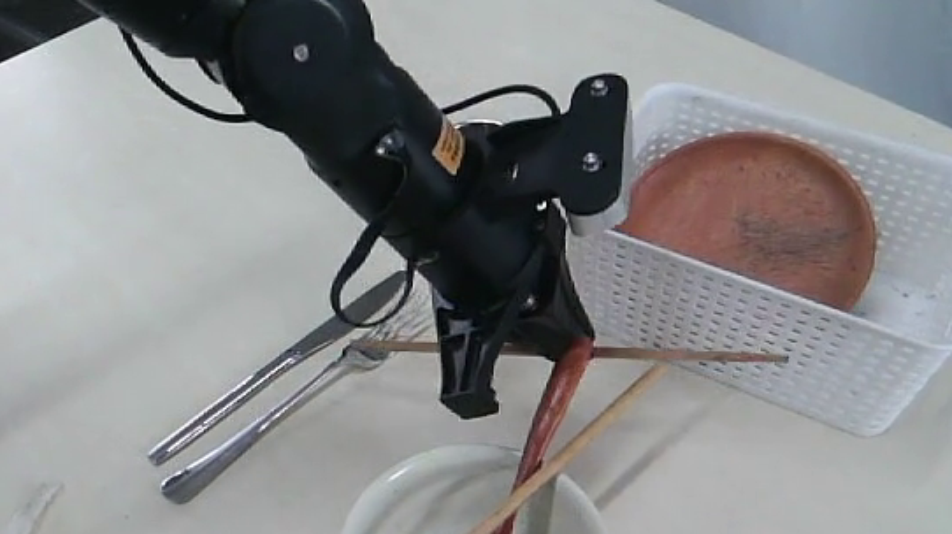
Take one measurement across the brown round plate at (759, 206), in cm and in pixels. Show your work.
Real span: about 13.5 cm
Opposite edges: (653, 167), (875, 245)
Span in pixels = sqrt((875 - 653)^2 + (245 - 167)^2) = 235 px
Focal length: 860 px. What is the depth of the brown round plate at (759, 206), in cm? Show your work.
Depth = focal length * real span / span in pixels = 860 * 13.5 / 235 = 49.4 cm
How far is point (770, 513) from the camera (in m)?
0.46
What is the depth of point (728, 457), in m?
0.49
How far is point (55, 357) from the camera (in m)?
0.58
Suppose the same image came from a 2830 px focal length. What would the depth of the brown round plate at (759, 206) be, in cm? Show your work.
Depth = focal length * real span / span in pixels = 2830 * 13.5 / 235 = 162.6 cm
